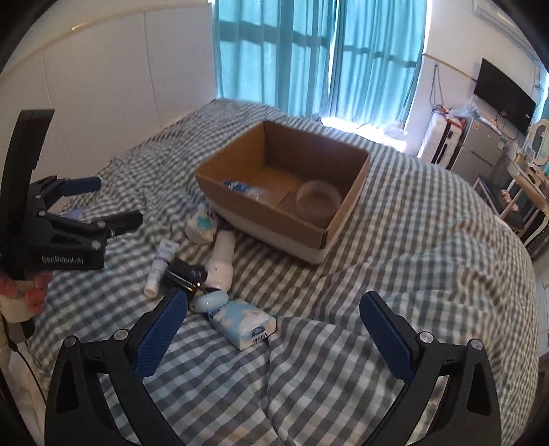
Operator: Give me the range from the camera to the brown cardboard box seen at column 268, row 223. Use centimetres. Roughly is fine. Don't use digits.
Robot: twenty-eight centimetres
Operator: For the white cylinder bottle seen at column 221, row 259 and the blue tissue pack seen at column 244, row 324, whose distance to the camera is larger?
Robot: the white cylinder bottle
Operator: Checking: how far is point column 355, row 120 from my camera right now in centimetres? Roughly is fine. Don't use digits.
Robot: two hundred eight centimetres
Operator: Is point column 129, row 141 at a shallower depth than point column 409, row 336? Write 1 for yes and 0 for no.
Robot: 0
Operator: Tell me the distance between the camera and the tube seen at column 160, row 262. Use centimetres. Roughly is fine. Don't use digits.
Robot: twenty-eight centimetres
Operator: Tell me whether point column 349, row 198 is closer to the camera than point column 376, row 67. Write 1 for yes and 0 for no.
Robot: 1
